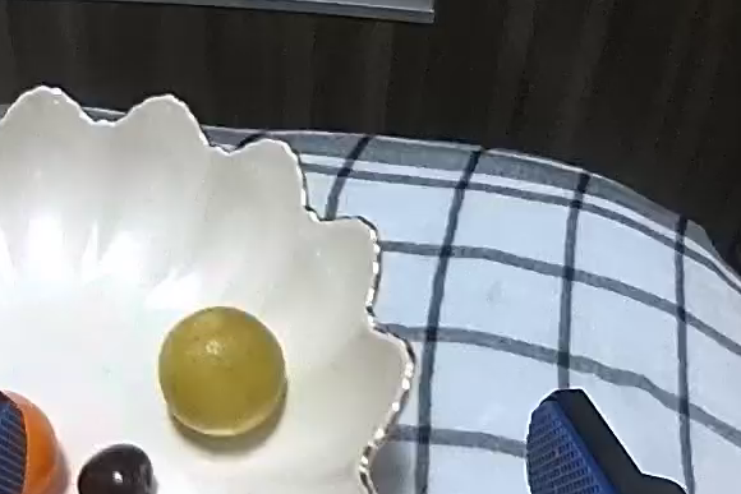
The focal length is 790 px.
Turn this picture through a full turn: is the blue-and-white checked cloth at column 524, row 277 then on the right or left of it?

Right.

Starting at the middle of the photo, does the path to the white scalloped bowl at column 35, row 254 head towards or away from the left border?

Towards.

With x growing to the right, is centre_x minus the blue-and-white checked cloth at column 524, row 277's x less than zero?

Yes.

